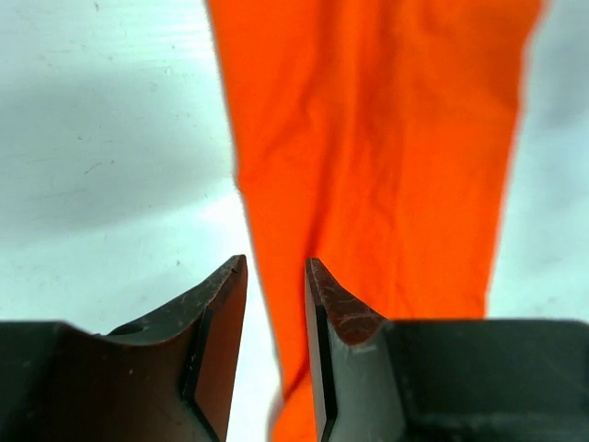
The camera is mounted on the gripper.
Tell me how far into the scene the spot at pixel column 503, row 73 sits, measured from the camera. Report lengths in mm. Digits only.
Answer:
240
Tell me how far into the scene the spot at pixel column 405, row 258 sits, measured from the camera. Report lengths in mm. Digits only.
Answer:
268
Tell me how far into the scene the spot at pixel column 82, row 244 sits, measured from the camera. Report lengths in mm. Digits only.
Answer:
199
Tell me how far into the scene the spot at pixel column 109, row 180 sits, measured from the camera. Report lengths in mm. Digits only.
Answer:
191
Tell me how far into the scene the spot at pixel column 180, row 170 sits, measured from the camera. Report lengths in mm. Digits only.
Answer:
201
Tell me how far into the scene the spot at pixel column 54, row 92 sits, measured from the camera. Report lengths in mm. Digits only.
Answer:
170
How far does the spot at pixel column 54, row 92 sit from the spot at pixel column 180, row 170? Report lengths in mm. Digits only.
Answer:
68
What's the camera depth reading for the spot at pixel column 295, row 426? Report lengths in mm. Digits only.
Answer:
297
